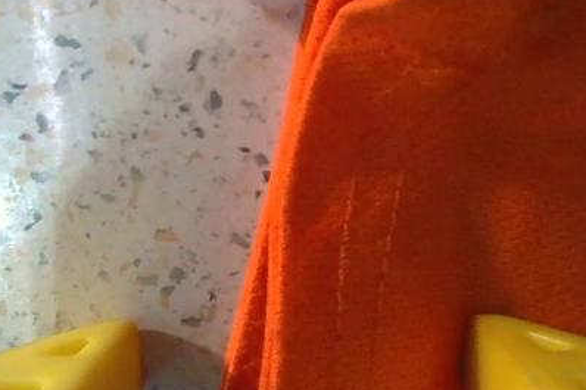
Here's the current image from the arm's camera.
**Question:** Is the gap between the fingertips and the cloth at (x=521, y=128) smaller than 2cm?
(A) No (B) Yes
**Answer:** A

